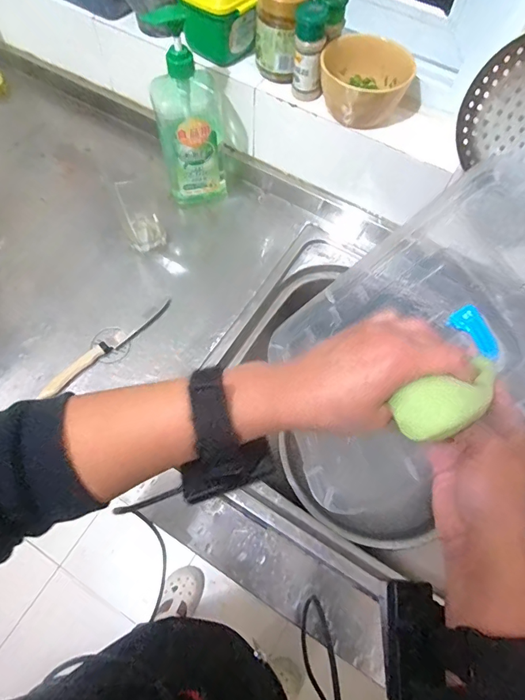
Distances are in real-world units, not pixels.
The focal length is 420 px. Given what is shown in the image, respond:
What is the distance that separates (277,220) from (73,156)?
16.06 inches

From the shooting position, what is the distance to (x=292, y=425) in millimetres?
270

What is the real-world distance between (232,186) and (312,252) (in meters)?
0.194

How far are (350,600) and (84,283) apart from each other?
22.40 inches

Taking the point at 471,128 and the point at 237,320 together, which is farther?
the point at 237,320

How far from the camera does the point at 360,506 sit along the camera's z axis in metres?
0.350

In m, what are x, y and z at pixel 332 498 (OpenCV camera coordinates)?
(0.060, 0.127, 0.364)

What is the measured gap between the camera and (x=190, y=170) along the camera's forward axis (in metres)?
0.654

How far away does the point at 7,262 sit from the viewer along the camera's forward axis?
668 millimetres

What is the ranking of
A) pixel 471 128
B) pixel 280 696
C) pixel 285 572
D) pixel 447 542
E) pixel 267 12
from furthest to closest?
pixel 267 12, pixel 285 572, pixel 471 128, pixel 280 696, pixel 447 542

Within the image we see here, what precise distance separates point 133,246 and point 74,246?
10.3cm

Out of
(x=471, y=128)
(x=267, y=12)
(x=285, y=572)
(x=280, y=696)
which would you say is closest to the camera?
(x=280, y=696)

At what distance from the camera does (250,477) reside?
0.304 meters

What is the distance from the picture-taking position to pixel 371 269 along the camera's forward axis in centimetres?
38.7

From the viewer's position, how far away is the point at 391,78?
0.573m

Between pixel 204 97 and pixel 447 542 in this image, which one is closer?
pixel 447 542

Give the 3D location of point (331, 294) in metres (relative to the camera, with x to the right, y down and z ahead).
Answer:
(0.066, -0.053, 0.408)

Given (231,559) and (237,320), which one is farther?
(237,320)

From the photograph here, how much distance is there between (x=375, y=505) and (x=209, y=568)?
98.2 centimetres

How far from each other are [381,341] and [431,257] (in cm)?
13.0

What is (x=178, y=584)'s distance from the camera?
3.654 feet

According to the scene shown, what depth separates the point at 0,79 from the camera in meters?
0.836

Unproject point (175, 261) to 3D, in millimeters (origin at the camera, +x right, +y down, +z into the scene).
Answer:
(-139, -142, 679)
